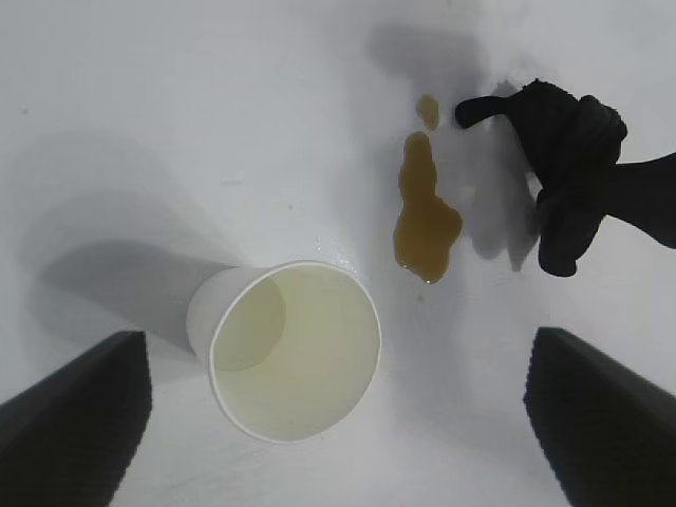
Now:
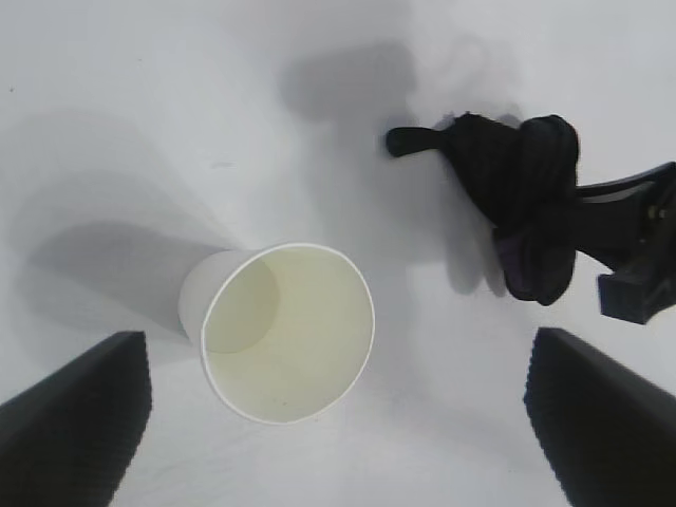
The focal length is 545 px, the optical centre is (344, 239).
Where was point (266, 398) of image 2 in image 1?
[273, 417]
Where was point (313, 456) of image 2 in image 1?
[319, 474]
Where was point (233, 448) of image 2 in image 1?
[240, 466]
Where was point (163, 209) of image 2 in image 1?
[172, 227]
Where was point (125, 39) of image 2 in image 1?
[136, 61]
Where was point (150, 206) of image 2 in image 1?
[159, 224]
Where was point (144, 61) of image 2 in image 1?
[154, 82]
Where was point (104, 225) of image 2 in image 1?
[113, 243]
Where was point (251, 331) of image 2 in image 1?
[258, 348]
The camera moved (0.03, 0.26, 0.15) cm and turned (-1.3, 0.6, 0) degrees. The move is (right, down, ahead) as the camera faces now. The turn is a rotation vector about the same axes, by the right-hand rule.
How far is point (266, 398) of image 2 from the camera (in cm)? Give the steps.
Same point in image 1: (273, 417)
Lens distortion: small
With the camera's turn undone = (273, 417) rotated by (1.3, -0.6, 0) degrees = (268, 404)
Disparity in y = 404 - 398 = 6 px, too small to triangulate
Depth ≈ 21.3 cm
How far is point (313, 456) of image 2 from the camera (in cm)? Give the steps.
Same point in image 1: (319, 474)
Lens distortion: small
With the camera's turn undone = (319, 474) rotated by (1.3, -0.6, 0) degrees = (314, 460)
Disparity in y = 460 - 456 = 4 px, too small to triangulate
Depth ≈ 29.3 cm
